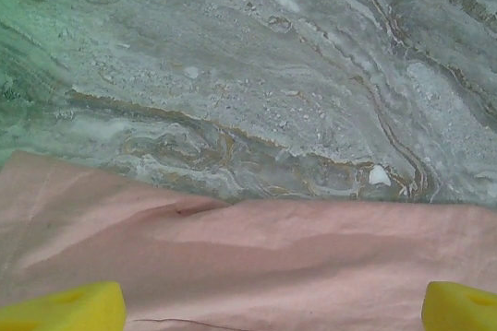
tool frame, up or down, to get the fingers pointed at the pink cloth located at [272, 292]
down
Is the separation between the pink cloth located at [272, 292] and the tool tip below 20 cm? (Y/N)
Y
